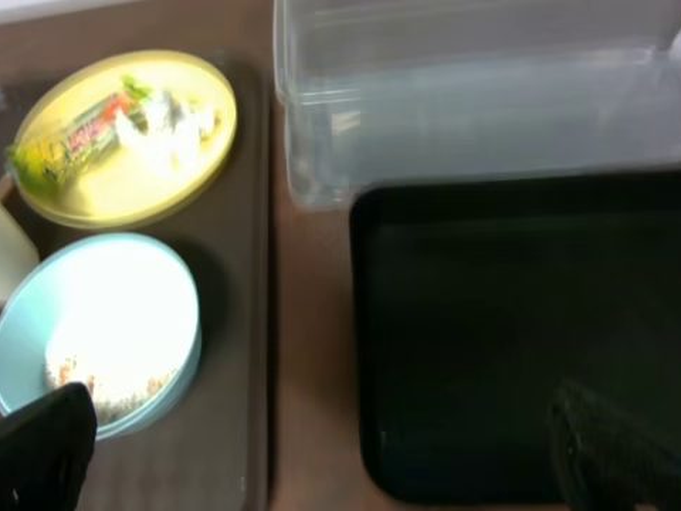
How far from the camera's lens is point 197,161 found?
1.185 ft

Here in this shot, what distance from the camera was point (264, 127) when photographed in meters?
0.377

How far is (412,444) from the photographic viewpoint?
259 mm

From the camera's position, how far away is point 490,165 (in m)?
0.336

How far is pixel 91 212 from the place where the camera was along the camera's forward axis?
0.343m

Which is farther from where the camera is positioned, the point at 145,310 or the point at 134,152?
the point at 134,152

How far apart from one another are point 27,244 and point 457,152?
0.307 metres

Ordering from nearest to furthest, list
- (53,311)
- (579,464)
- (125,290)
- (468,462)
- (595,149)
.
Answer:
(579,464), (468,462), (53,311), (125,290), (595,149)

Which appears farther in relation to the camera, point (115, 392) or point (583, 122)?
point (583, 122)

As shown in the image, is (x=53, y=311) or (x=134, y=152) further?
(x=134, y=152)

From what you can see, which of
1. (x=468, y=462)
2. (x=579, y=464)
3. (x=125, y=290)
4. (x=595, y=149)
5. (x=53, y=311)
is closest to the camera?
(x=579, y=464)

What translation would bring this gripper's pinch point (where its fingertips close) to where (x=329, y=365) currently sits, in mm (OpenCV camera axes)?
(-1, 33, 190)

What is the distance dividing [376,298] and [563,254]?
12.8 centimetres

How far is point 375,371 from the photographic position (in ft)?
0.917

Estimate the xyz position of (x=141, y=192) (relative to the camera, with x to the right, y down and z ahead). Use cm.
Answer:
(-15.7, -5.0, 35.1)

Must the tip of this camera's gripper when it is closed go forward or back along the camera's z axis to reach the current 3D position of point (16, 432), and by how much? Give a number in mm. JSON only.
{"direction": "back", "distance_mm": 23}

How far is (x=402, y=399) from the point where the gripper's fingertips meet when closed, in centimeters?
18.8

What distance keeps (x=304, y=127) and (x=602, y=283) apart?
0.213m

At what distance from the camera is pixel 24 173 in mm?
339

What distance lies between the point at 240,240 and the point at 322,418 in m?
0.136

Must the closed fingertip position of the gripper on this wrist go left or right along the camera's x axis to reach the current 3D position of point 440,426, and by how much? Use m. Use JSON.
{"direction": "right", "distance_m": 0.062}

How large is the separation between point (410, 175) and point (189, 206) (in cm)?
16.8

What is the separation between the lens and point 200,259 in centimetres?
32.2

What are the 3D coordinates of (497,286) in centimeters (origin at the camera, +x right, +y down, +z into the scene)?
(10.1, 2.0, 30.4)

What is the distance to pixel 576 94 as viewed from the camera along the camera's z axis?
0.298 m

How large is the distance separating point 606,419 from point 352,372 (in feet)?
0.687

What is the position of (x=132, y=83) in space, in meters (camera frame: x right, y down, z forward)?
(-0.186, -0.154, 0.397)
